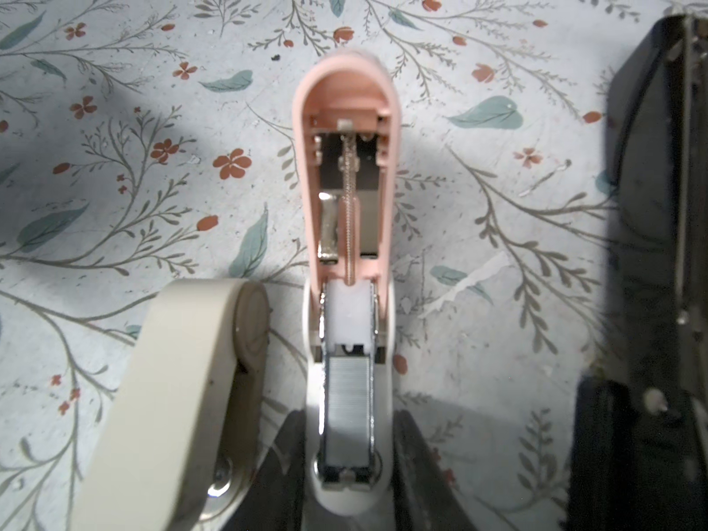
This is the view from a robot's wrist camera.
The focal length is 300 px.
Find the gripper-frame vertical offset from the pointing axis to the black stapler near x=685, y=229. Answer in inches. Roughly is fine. It's 2 inches up in the gripper's frame.
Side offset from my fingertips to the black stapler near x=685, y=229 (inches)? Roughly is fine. Best guess: 4 inches to the right.
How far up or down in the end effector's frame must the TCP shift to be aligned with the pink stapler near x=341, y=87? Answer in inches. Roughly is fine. It's 4 inches up.
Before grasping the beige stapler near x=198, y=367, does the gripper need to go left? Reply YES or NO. YES
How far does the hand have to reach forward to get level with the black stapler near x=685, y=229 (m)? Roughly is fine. Estimated 0.02 metres.
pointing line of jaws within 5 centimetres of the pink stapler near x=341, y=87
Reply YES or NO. NO
